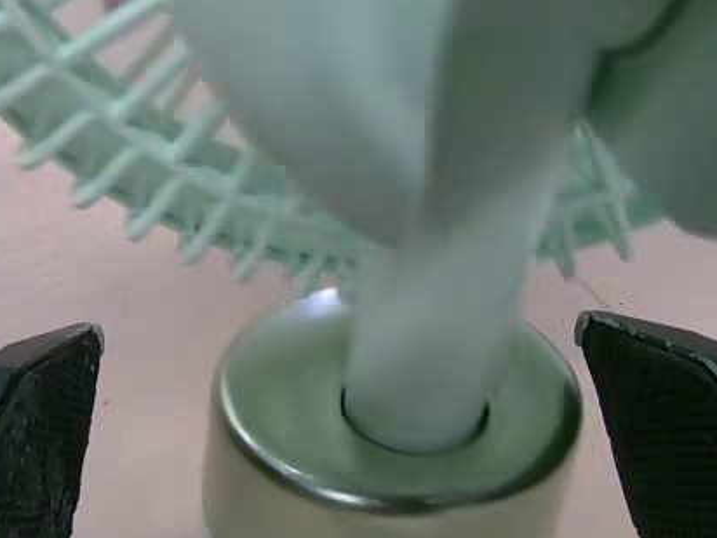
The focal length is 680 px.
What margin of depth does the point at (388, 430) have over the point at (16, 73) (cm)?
About 2.4 cm.

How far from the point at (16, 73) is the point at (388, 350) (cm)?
About 5.7 cm.

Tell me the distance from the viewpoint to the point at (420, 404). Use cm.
About 9.3 cm.

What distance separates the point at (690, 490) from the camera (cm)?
About 7.8 cm.

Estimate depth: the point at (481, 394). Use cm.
About 9.6 cm.

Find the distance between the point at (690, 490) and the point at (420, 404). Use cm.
About 3.3 cm.

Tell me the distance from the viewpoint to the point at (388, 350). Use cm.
About 9.0 cm.

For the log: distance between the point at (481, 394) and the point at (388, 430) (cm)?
About 1.4 cm.

